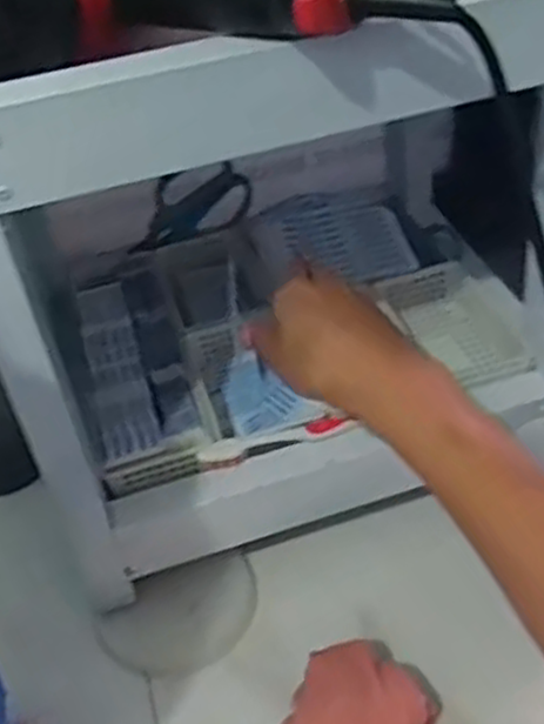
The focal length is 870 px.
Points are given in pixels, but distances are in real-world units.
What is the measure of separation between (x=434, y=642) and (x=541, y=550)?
0.663ft

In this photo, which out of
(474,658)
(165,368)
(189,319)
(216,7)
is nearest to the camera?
(216,7)

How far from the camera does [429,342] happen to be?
0.679 m

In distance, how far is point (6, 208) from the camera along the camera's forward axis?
0.389m

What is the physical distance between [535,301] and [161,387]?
0.259 m

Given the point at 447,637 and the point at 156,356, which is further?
the point at 156,356

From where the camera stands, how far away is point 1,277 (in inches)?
16.10

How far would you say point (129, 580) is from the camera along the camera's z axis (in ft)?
1.856

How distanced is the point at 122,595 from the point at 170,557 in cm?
4.4

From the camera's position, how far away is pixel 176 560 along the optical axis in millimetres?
569

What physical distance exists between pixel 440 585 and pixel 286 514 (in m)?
0.107

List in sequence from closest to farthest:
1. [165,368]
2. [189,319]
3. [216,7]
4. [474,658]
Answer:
[216,7] → [474,658] → [165,368] → [189,319]

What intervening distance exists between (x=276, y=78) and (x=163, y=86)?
5.2 cm

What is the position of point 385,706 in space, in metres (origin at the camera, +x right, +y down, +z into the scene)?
(0.063, 0.189, 0.492)

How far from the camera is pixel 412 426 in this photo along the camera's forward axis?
40.0 centimetres

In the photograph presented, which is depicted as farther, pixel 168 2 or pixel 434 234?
pixel 434 234

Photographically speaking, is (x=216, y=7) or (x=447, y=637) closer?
(x=216, y=7)

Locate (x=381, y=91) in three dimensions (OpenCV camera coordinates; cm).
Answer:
(5.2, -12.8, 40.1)

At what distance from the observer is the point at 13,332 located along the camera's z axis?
1.404ft

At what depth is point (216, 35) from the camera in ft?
1.257

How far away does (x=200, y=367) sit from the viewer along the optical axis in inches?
25.59

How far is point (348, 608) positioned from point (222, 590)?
8.4 cm

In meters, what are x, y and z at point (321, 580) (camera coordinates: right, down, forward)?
(0.033, 0.144, 0.589)
